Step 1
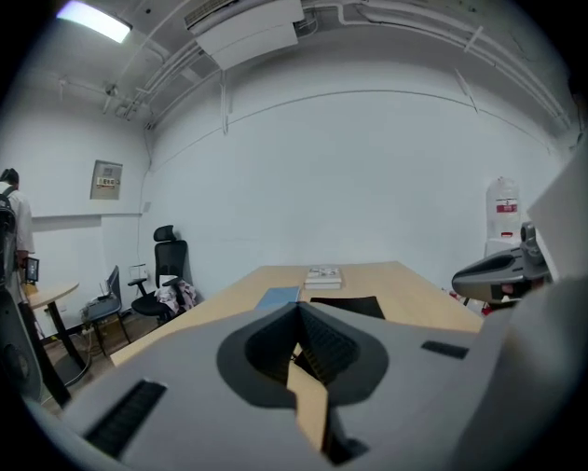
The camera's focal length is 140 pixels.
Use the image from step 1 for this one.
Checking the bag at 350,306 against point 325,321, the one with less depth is point 325,321.
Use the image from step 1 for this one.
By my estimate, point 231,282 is 120.7 cm from the camera.
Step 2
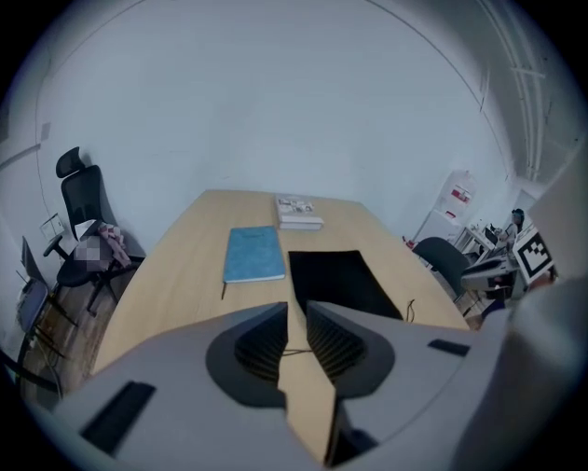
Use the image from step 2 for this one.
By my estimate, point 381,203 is 97.4 cm from the camera.
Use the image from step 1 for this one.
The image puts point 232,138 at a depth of 107.7 cm.
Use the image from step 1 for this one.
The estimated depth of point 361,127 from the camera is 82.0 cm.
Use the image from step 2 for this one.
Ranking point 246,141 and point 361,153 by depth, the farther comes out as point 361,153.
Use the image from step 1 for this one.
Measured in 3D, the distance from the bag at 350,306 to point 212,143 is 169.6 cm.
